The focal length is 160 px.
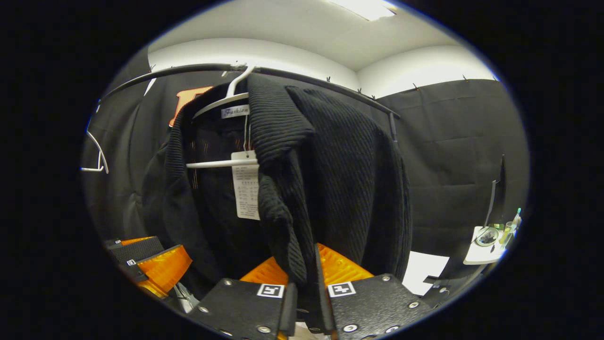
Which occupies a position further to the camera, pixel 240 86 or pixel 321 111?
pixel 240 86

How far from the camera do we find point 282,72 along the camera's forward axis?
0.666 feet

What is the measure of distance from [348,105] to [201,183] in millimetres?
228

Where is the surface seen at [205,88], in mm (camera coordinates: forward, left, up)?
(680, 640, 638)

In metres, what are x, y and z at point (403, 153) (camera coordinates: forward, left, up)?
(1.085, -0.873, 0.200)

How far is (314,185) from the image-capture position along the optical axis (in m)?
0.118

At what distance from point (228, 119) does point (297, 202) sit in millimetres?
159

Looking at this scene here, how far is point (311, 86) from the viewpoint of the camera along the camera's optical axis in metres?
1.043

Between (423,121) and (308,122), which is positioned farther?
(423,121)

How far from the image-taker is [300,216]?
4.01 inches

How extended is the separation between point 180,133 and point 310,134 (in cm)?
16.5

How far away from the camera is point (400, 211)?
4.13 inches

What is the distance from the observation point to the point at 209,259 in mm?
148

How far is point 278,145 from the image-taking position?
9.3 centimetres

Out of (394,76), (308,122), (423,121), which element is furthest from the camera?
(394,76)

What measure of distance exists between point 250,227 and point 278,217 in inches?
5.07

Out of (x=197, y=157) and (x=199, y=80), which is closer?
(x=197, y=157)

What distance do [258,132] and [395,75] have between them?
2.586m

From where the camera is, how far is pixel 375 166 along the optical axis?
4.57 inches

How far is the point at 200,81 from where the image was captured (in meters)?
0.665

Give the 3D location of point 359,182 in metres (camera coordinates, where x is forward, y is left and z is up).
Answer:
(0.112, -0.044, -0.008)

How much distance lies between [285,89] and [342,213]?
13.9 centimetres

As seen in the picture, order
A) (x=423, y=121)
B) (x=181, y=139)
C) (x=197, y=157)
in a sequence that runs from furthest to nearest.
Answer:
(x=423, y=121)
(x=197, y=157)
(x=181, y=139)
